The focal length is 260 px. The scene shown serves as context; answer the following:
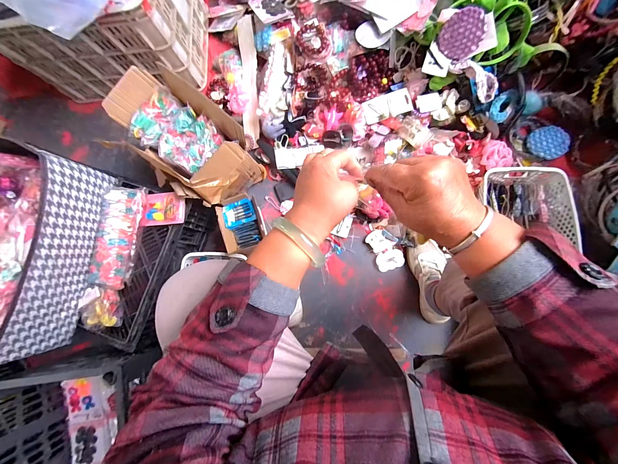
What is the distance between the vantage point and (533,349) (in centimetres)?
23.9

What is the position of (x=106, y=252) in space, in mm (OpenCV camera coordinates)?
(-463, 46, 598)

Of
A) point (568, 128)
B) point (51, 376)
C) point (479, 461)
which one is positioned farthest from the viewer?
point (568, 128)

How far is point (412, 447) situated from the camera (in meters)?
0.199

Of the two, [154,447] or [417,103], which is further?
[417,103]

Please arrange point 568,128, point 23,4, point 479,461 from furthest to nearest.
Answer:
point 568,128, point 23,4, point 479,461

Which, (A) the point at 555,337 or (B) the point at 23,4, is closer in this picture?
(A) the point at 555,337

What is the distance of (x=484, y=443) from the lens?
0.201 meters

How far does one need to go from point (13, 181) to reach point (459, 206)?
0.766 metres

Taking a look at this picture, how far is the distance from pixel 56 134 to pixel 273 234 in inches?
43.96

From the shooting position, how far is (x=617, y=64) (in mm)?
693

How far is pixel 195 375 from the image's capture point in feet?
0.801

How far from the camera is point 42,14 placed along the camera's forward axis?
52.6 cm

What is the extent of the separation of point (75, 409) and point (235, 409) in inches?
30.80

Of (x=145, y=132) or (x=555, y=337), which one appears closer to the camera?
(x=555, y=337)

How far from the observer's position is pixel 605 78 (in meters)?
0.712

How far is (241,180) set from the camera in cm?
68.6

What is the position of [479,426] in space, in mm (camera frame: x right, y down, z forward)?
(141, 160, 216)

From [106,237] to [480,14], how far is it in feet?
3.258

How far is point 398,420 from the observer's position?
8.68 inches

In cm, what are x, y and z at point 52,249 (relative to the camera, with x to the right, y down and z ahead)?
(-49.3, 3.4, 50.2)

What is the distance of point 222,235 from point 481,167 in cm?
75.7

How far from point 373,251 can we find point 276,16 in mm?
731
